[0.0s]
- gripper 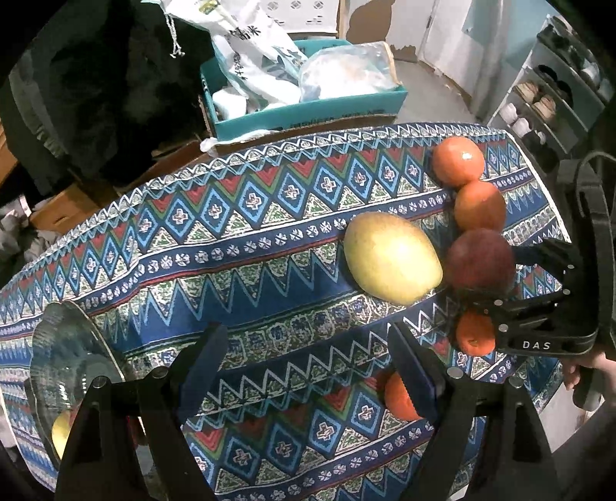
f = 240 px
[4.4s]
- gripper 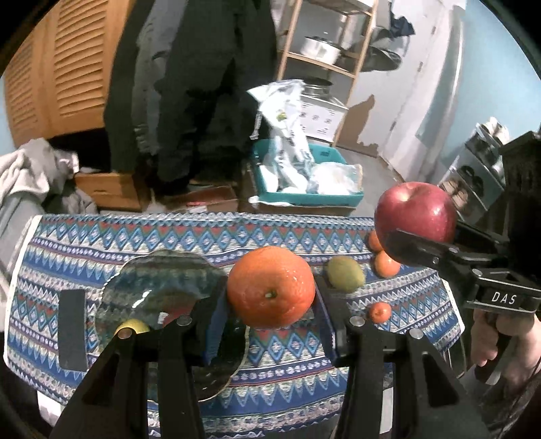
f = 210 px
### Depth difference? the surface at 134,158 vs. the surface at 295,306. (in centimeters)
approx. 40.8 cm

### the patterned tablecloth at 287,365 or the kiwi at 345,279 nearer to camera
the patterned tablecloth

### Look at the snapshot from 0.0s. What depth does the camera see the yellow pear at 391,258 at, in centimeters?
approx. 14.5 cm

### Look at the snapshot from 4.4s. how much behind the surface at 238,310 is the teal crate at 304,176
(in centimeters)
approx. 53.7 cm

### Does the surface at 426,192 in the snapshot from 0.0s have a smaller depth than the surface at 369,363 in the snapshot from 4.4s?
no

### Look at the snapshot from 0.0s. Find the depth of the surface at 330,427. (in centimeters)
approx. 15.1 cm

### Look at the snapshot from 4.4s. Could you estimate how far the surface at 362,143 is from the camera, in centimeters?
approx. 168.4 cm

